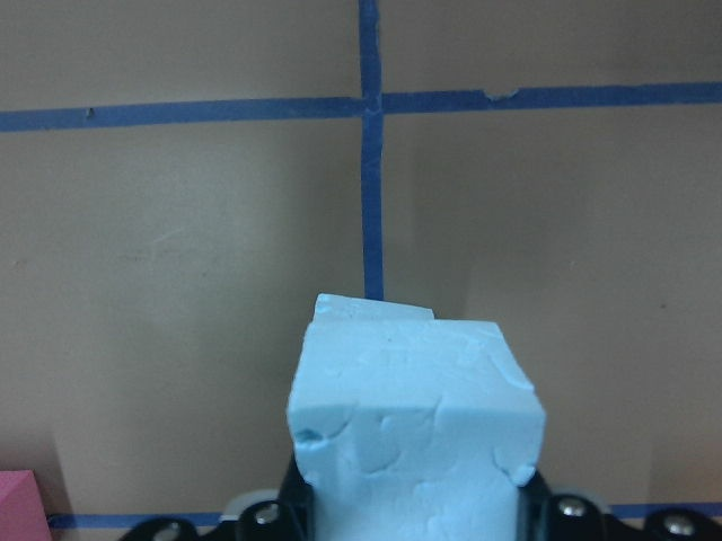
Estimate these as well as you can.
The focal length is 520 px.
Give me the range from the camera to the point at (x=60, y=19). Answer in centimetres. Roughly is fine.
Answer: It's 25cm away.
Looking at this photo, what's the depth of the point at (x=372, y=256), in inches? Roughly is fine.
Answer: 11in from the camera.
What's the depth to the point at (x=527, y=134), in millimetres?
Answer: 257mm or so.
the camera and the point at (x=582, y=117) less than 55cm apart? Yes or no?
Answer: Yes.
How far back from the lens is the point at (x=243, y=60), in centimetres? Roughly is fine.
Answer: 25cm or so.
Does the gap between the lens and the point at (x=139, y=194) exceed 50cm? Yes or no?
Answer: No.
